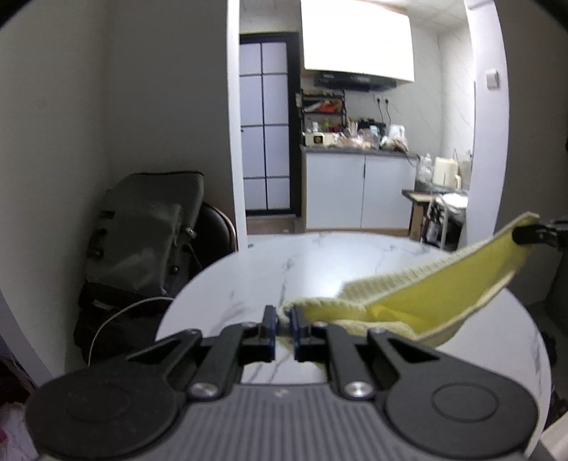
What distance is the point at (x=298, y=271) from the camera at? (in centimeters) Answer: 44.7 cm
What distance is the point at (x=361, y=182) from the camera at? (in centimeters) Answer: 205.9 cm
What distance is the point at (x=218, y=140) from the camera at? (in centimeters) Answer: 79.9 cm
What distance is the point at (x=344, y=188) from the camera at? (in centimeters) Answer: 208.7 cm
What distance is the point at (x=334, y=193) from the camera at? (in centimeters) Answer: 210.8 cm
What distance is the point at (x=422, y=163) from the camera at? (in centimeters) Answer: 215.9 cm
